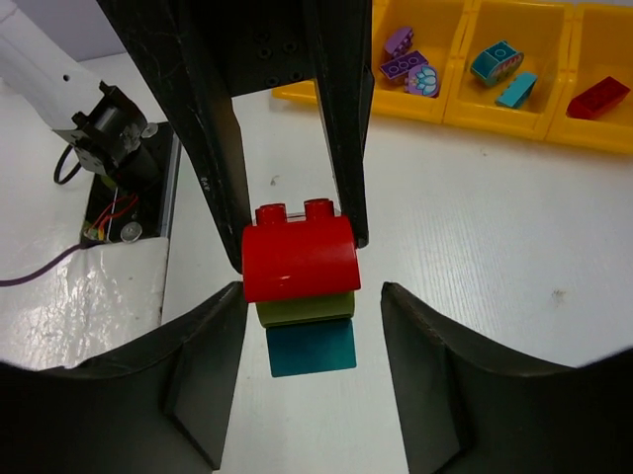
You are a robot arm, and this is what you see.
[request] Tell me the distance from the viewpoint to the point at (221, 312). Reply in plain English.
[reply] About 11.4cm from the camera.
[request] Distance between the lime brick seen at (305, 309) and the teal brick seen at (312, 348) please
Reply in plain English.
[reply] About 2.0cm apart.
[request] Using depth, how far is the point at (60, 55) from the point at (513, 342)? Reply in plain English.
[reply] 53.6cm or so.
[request] Identify the one closer to the camera: the point at (471, 372) or the teal brick seen at (312, 348). Reply in plain English.
[reply] Looks like the point at (471, 372).
[request] Need the farther of the point at (60, 55) and the point at (199, 264) from the camera. Reply in plain English.
[reply] The point at (199, 264), by depth.
[request] How far from the point at (471, 372) is the point at (199, 264)? Reply in plain English.
[reply] Straight line: 44.9cm.
